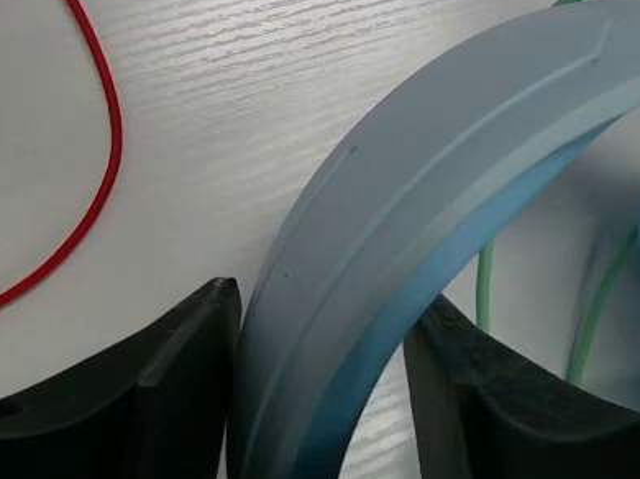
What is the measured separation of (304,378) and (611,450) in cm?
6.9

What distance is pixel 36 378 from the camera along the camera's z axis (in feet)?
0.600

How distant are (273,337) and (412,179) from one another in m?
0.039

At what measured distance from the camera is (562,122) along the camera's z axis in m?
0.095

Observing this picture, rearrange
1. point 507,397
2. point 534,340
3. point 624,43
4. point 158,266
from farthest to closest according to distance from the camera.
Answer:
1. point 534,340
2. point 158,266
3. point 624,43
4. point 507,397

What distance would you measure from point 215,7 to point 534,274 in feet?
0.422

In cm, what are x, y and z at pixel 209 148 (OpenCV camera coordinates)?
(-3.2, -2.7, 18.7)

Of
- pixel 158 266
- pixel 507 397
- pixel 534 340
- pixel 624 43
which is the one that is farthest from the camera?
pixel 534 340

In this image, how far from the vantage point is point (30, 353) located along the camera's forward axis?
18.2 centimetres

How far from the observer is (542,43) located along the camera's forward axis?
0.353ft

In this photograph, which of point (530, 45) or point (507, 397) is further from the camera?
point (530, 45)

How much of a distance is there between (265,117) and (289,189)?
22mm

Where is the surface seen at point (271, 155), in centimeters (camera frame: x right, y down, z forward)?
(-1.4, -2.5, 19.0)

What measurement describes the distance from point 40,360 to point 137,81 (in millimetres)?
83

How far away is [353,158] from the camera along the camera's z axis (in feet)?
0.385

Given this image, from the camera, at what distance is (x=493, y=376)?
0.087 meters

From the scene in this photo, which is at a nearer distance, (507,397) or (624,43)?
(507,397)

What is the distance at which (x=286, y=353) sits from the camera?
11.0 cm

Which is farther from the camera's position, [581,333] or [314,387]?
[581,333]

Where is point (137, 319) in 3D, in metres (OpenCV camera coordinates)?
(-0.052, 0.023, 0.186)

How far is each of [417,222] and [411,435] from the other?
123 millimetres

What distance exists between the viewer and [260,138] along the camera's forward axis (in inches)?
7.46

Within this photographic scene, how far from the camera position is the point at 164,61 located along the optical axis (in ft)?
0.603
